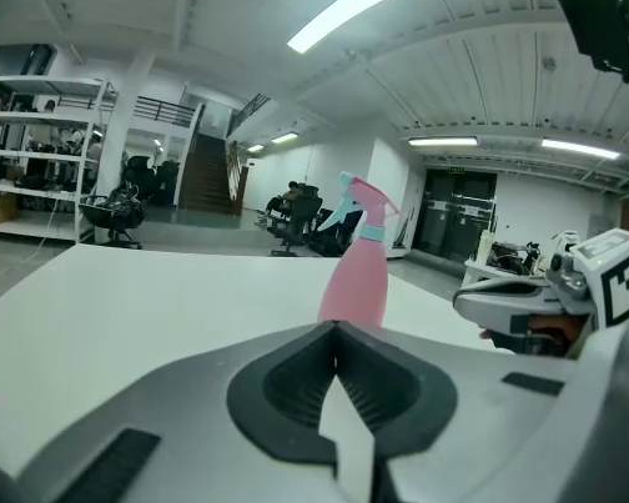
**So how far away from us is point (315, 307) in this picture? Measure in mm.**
Close to 331mm.

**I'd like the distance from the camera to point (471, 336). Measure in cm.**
The camera is 28.5cm from point (471, 336).

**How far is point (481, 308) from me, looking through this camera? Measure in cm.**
I'd estimate 15.2cm.

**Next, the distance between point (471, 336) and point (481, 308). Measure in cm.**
Looks like 21.3cm.

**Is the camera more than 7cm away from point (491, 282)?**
yes

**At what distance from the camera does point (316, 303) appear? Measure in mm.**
Around 343mm.

